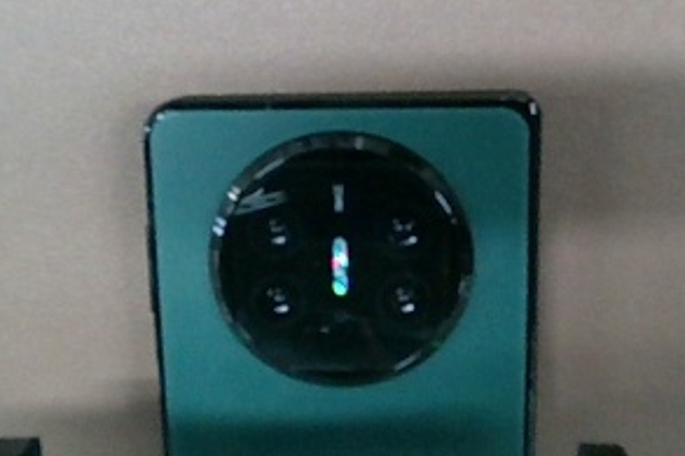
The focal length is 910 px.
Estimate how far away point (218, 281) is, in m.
0.161
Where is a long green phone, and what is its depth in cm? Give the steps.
Pixel: (342, 244)
Opposite edges: (162, 394), (531, 394)
Apparent size = 531 − 162 = 369 px
Real size ≈ 6.9 cm
Distance = focal length × real size / apparent size = 910 × 6.9 / 369 = 17.0 cm
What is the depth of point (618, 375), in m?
0.178
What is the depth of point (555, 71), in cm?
16.8
